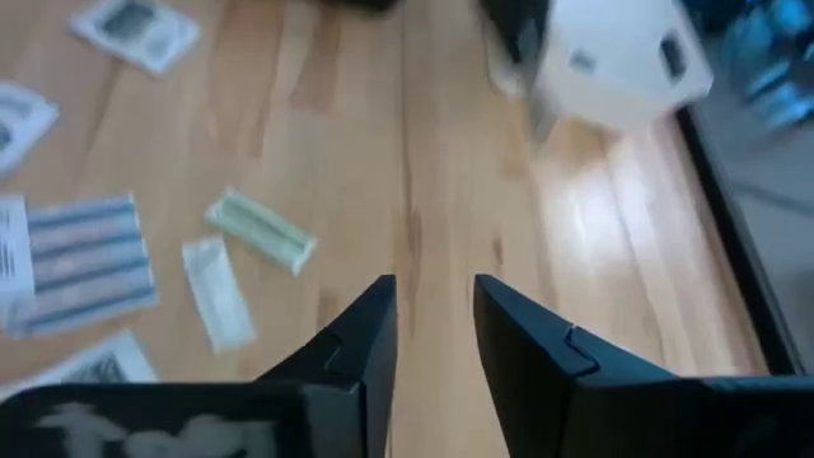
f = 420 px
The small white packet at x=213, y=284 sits 6.2 in from the gripper's fingertips.
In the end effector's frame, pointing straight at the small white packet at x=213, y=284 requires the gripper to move down.
